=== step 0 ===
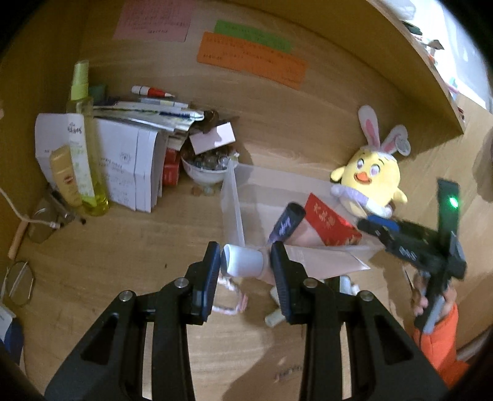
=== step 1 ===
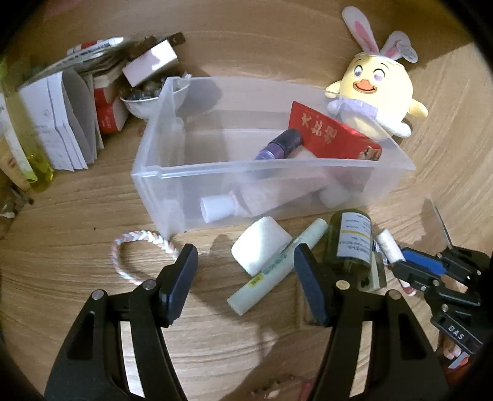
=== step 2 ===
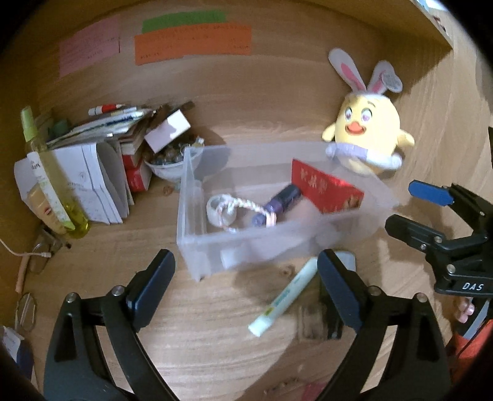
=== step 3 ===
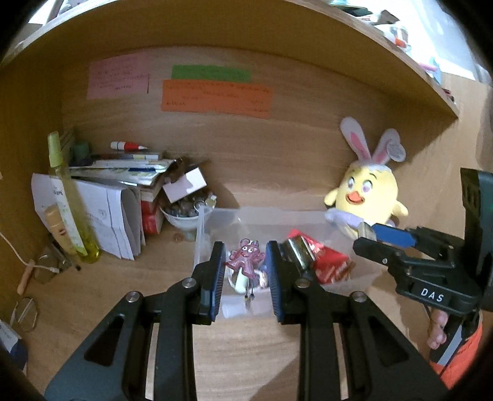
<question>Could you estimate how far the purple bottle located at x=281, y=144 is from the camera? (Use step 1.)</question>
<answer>19.7 cm</answer>
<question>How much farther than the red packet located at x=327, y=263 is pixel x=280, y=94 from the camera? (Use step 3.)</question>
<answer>5.7 cm</answer>
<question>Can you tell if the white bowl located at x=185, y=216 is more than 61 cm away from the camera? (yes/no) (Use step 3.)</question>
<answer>no</answer>
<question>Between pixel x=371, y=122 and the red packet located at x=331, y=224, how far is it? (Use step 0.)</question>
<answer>28.6 cm</answer>
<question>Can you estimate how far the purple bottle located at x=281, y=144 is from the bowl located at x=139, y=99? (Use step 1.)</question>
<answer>18.8 cm</answer>
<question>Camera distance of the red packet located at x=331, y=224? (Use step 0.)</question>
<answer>29.9 cm</answer>
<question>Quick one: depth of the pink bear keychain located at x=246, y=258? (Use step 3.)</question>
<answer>12.9 cm</answer>
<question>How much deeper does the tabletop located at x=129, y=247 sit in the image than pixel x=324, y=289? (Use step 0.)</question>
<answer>14.3 cm</answer>
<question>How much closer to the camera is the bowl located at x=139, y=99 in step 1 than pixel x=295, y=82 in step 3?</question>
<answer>12.4 cm</answer>
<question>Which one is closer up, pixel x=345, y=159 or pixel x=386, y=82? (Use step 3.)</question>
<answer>pixel x=386, y=82</answer>
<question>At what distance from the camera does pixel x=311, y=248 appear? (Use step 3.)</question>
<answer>27.3 cm</answer>
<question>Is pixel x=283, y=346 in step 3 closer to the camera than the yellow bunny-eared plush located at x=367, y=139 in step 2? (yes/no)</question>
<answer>yes</answer>
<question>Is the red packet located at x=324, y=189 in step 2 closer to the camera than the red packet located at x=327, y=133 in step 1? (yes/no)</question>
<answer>no</answer>
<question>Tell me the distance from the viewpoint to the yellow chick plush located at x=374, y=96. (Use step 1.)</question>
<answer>22.6 cm</answer>
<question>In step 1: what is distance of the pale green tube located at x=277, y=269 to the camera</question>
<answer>12.9 cm</answer>
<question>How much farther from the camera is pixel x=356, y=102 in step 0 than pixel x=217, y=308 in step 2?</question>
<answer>18.6 cm</answer>
